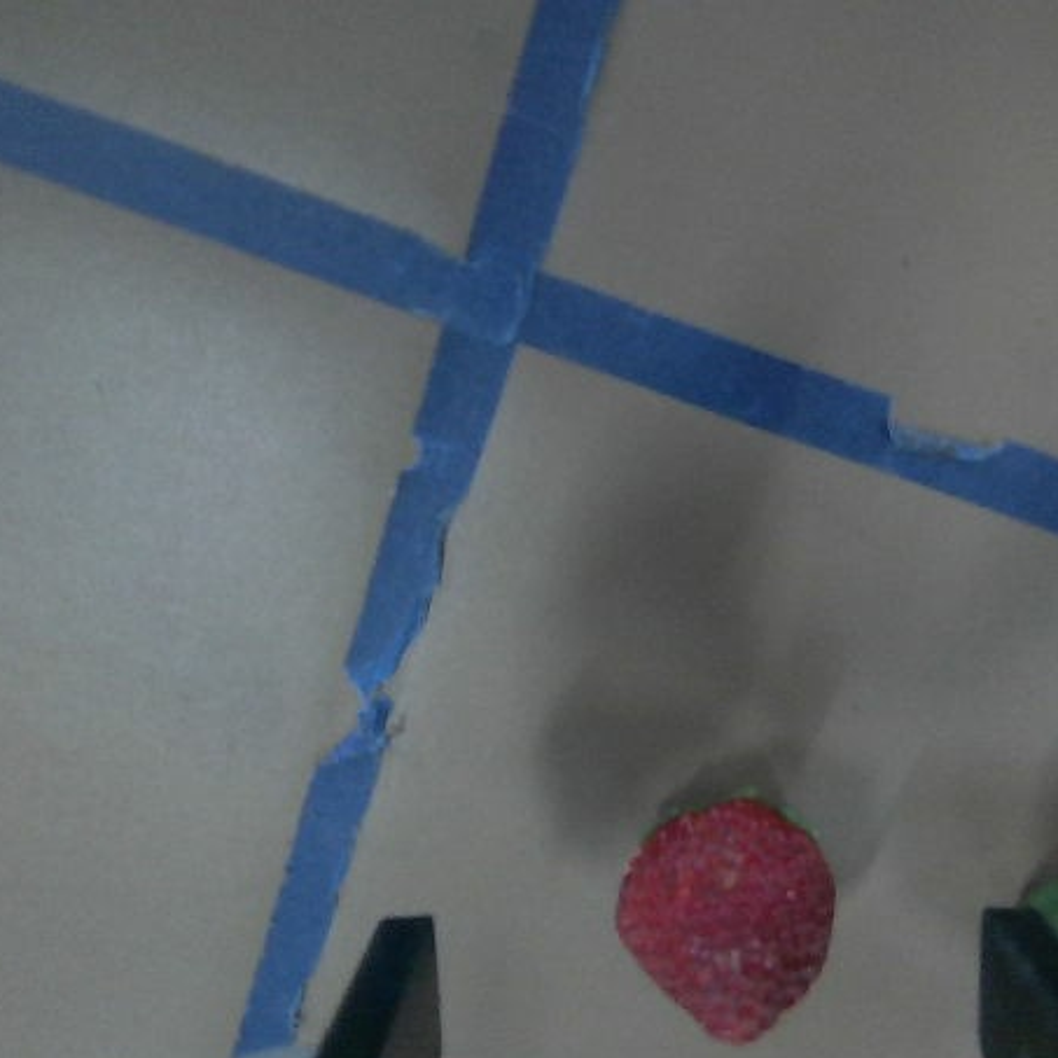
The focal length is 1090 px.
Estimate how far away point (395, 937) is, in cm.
14.4
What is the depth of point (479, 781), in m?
0.169
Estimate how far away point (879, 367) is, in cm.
14.0
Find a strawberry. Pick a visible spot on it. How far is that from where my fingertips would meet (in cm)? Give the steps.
Where the fingertips would meet: at (704, 954), depth ≈ 16.0 cm
Strawberry: at (729, 893), depth ≈ 14.7 cm
Ahead = object depth - fingertip depth = 14.7 - 16.0 = -1.3 cm
Right of the fingertips ≈ 0.2 cm
Down from the fingertips ≈ -1.3 cm
Total distance = √(ahead² + right² + down²) = √((-1.3)² + 0.2² + (-1.3)²) = 1.8 cm
